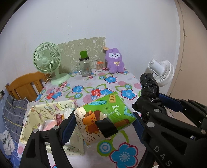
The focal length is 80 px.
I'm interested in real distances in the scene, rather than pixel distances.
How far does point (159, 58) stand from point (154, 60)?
27.7 cm

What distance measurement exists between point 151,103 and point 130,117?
32 mm

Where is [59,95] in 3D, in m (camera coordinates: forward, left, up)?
(0.415, 0.262, -0.031)

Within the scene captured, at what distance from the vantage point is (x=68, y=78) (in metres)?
0.574

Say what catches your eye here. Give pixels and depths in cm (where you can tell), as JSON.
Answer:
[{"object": "clear glass jar", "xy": [84, 68]}, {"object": "pale yellow fabric bag", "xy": [38, 116], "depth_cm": 22.8}, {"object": "mint-green plastic desk fan", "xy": [47, 60], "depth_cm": 36.9}, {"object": "green tissue pack", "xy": [105, 116], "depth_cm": 9.6}, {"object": "table", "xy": [83, 95], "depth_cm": 40.2}, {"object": "fluffy purple plush rabbit", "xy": [114, 61], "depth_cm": 56.5}]

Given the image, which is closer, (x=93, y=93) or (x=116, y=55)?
(x=93, y=93)

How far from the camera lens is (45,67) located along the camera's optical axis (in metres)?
0.391

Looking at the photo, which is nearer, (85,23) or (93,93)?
(93,93)

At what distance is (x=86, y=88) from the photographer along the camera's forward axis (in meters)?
0.453

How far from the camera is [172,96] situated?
0.939m

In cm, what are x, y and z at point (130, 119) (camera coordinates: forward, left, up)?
(9.4, -3.4, -3.8)

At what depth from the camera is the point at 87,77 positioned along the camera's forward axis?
22.54 inches

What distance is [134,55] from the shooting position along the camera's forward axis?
685 millimetres

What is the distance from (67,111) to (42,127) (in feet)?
0.493

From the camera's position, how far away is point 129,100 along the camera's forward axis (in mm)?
357

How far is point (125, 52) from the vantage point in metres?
0.657

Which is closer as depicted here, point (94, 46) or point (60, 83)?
point (60, 83)

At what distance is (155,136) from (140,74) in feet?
2.925
